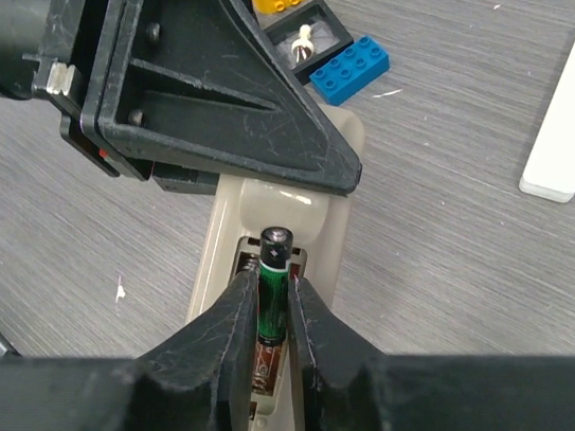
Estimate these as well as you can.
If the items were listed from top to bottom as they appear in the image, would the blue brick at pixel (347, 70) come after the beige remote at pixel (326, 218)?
no
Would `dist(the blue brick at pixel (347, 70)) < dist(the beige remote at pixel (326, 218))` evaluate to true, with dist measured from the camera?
no
